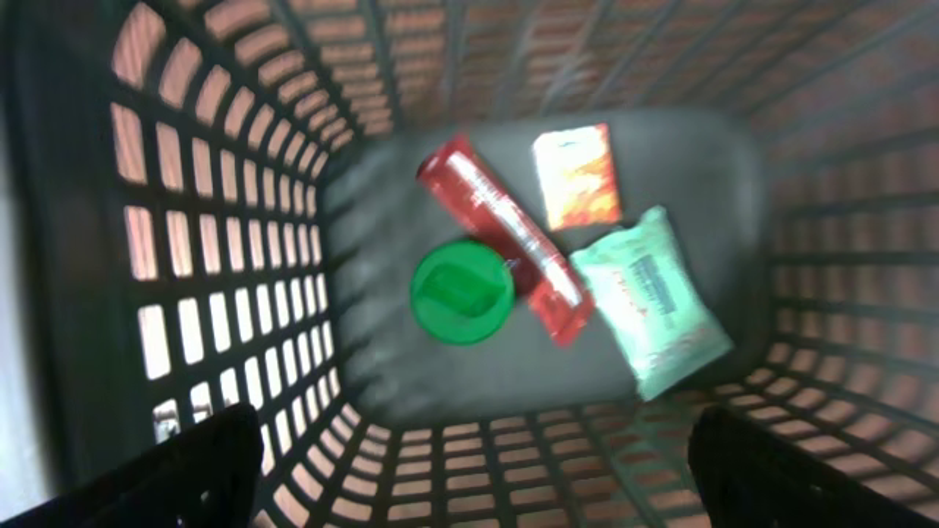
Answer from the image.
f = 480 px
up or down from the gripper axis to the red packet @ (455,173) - Down
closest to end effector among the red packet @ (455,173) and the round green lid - The round green lid
